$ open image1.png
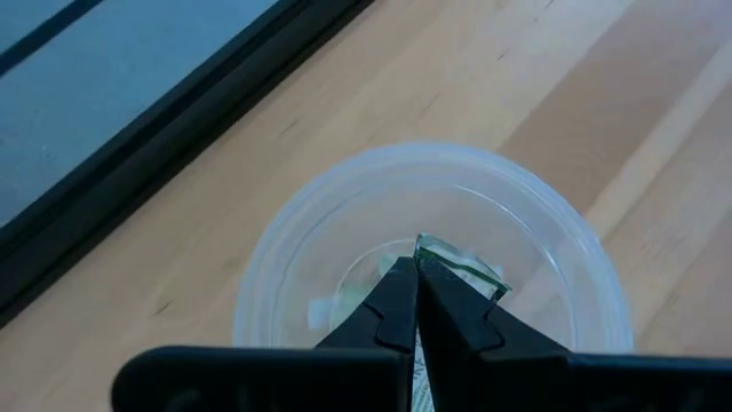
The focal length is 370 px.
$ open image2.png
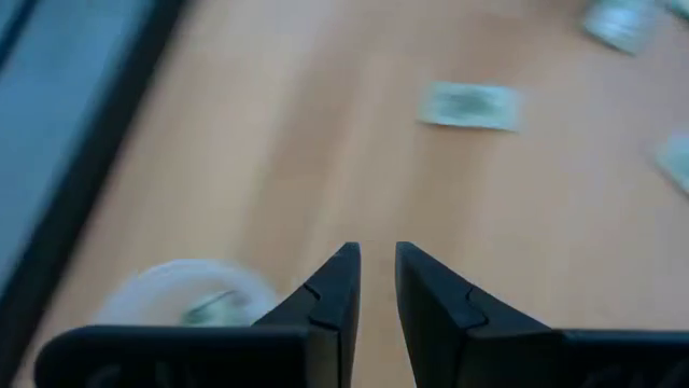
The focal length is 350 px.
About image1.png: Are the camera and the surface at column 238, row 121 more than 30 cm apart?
nope
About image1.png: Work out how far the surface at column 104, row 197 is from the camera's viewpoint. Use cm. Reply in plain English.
The depth is 15.9 cm.
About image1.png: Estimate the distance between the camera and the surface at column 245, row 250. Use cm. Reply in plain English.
16.0 cm, roughly.
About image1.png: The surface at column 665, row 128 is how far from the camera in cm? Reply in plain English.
17.6 cm or so.
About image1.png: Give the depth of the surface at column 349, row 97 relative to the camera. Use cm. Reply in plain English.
Close to 18.1 cm.
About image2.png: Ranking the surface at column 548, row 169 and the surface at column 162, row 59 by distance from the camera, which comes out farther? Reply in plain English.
That's the surface at column 162, row 59.
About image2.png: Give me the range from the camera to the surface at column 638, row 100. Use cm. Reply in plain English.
About 23.3 cm from the camera.
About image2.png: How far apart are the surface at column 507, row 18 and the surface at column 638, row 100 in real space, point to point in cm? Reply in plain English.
Looks like 10.5 cm.
